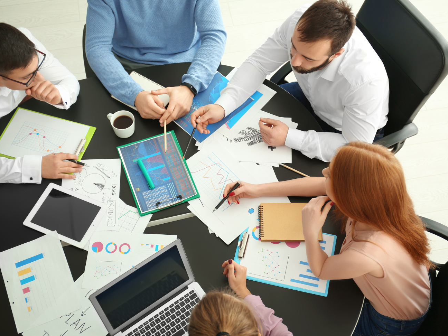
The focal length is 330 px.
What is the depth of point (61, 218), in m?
1.256
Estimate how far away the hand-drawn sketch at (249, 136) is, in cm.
147.8
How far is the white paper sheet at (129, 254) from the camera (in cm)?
119.1
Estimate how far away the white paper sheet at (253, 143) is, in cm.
145.2
